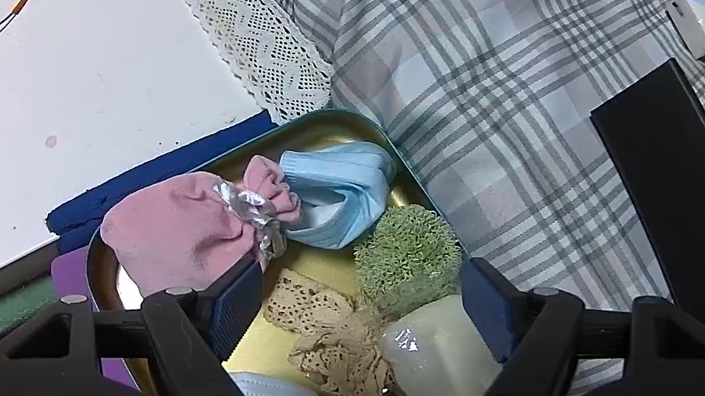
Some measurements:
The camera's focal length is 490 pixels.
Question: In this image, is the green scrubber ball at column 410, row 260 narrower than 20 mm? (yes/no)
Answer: no

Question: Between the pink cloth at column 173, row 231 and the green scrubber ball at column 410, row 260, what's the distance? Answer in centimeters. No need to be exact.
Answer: 12 cm

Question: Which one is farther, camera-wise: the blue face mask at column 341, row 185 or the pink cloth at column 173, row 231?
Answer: the blue face mask

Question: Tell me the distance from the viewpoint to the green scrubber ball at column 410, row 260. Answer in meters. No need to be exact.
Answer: 0.25 m

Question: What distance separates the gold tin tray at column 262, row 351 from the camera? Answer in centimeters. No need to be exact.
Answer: 26 cm

